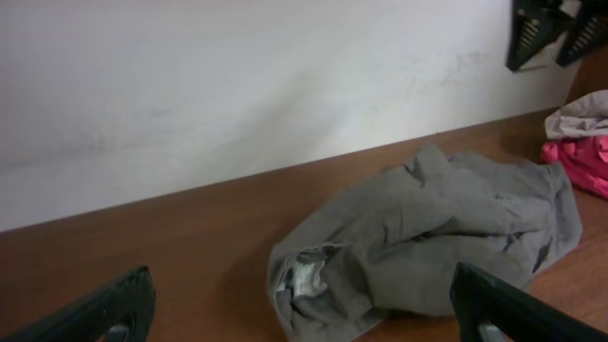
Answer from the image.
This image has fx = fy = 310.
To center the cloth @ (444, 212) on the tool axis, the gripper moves 0.175 m right and 0.145 m down.
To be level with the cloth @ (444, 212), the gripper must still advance 0.255 m.
